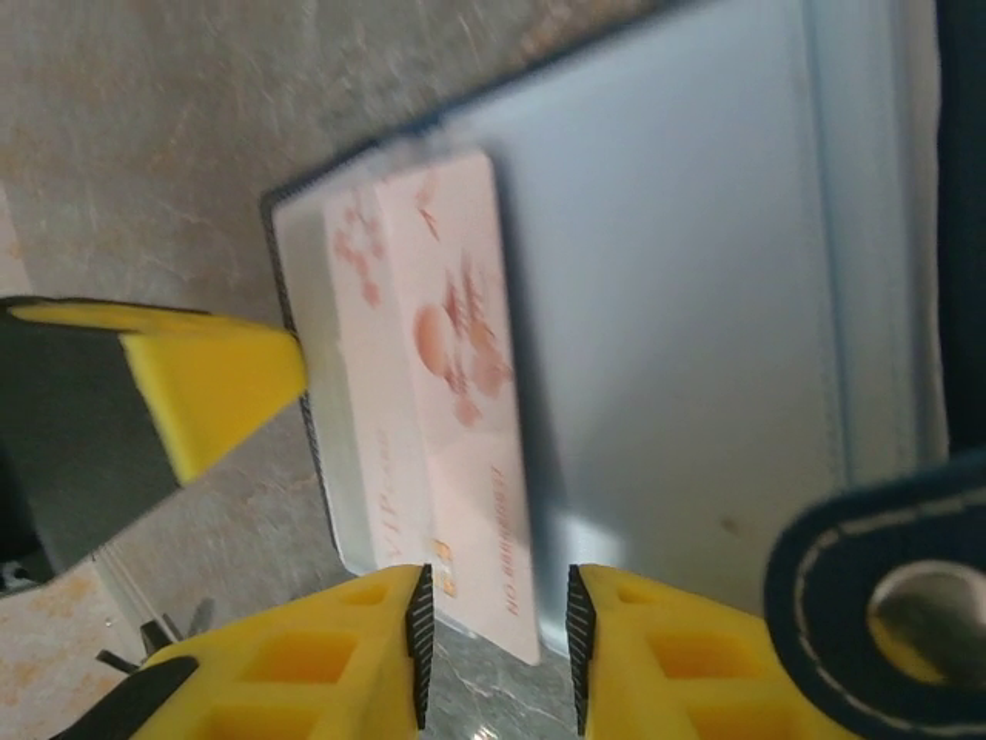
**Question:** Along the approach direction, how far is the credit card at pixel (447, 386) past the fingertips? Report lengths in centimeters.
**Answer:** Still 3.3 centimeters.

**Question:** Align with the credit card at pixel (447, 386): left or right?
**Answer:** My answer: left.

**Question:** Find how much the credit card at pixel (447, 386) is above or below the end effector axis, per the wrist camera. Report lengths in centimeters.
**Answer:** Roughly 1.9 centimeters up.

